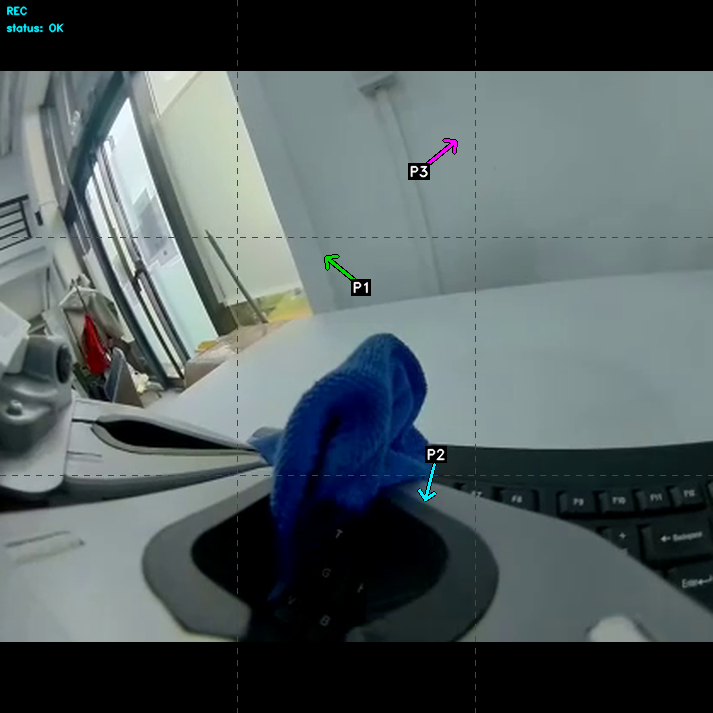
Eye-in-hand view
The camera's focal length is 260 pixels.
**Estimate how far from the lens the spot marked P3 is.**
It's roughly 41.0 centimeters from the lens.

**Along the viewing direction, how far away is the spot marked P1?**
The camera is 64.6 centimeters from the spot marked P1.

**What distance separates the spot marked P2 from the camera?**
The spot marked P2 sits about 6.3 centimeters away.

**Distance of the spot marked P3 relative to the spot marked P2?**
Roughly 60.9 centimeters in a straight line.

